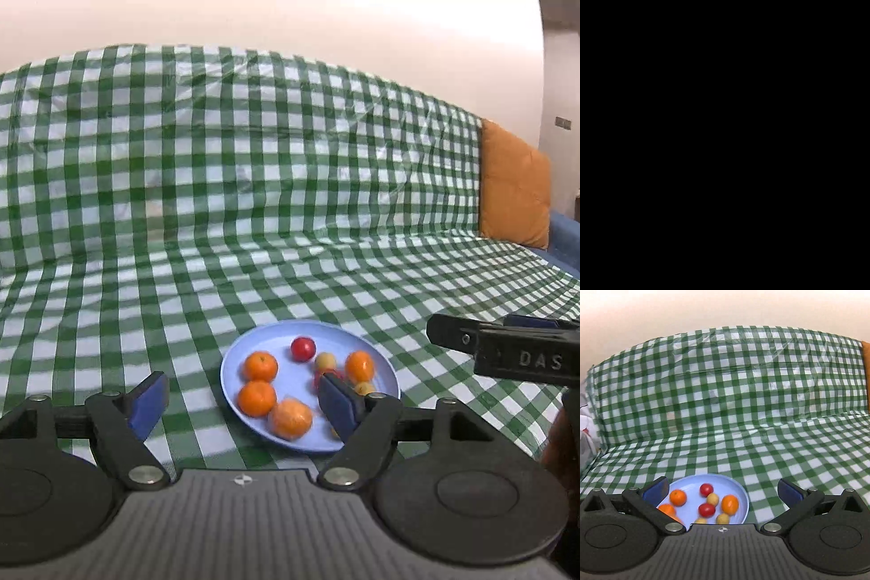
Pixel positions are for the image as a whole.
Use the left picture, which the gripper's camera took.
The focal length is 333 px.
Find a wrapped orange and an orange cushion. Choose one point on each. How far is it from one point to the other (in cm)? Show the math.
Wrapped orange: at (291, 418), depth ≈ 28.8 cm
Orange cushion: at (513, 188), depth ≈ 84.1 cm
Offset across the image ≈ 103.2 cm
Depth offset = 84.1 - 28.8 = 55.3 cm
Distance = sqrt(offset across the image^2 + depth offset^2) = sqrt(103.2^2 + 55.3^2) = 117.1 cm
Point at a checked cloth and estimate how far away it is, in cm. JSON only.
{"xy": [209, 223], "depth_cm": 65.1}
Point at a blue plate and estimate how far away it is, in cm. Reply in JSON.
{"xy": [379, 360], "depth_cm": 37.1}
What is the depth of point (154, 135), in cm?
54.2
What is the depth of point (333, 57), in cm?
65.7
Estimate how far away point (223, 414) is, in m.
0.322
